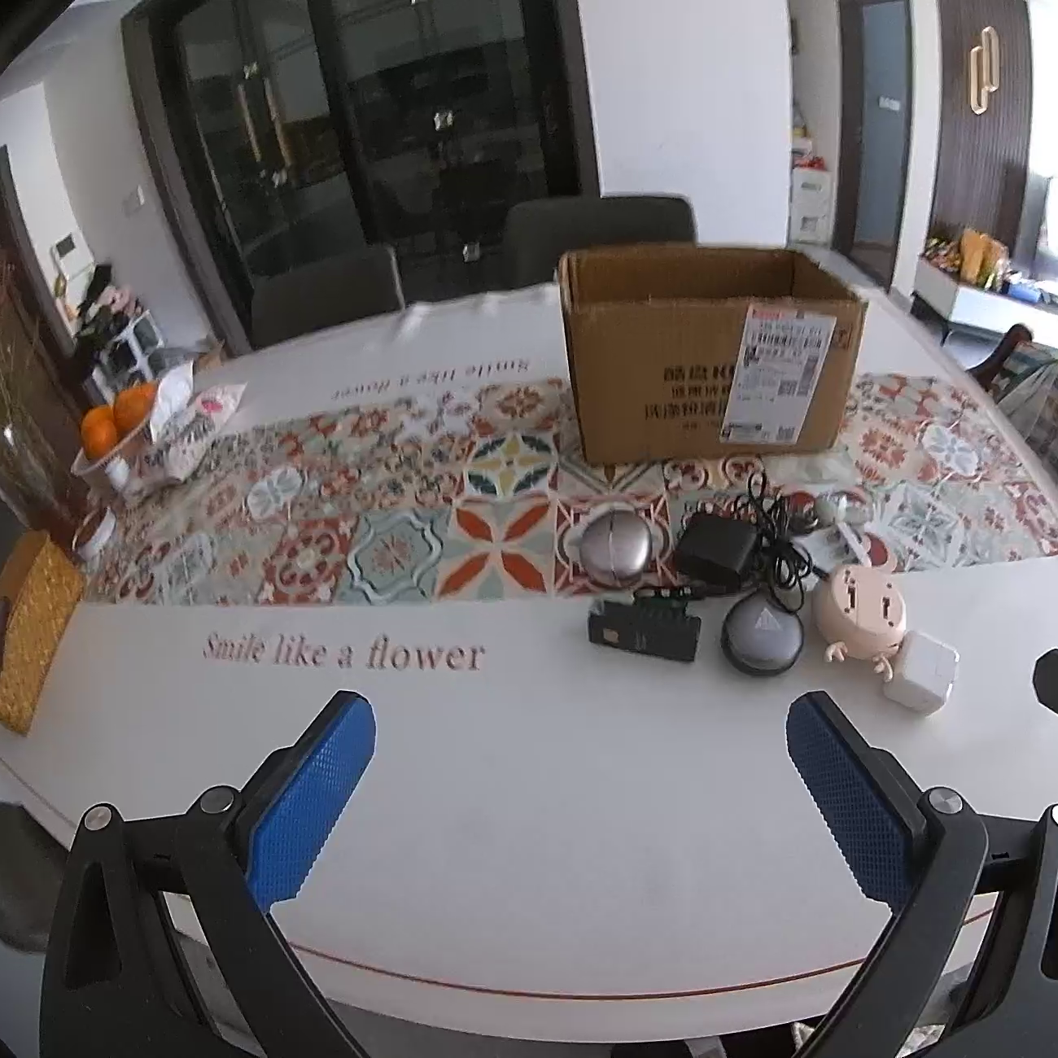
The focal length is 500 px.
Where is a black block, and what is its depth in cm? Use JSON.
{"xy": [644, 632], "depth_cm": 30.0}
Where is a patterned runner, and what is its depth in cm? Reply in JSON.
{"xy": [391, 521], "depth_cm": 41.7}
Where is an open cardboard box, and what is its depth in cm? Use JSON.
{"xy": [709, 357], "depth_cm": 33.7}
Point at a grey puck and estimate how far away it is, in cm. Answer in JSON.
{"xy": [758, 641], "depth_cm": 28.3}
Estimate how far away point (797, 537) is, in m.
0.35
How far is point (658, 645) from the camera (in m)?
0.30
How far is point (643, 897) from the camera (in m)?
0.22
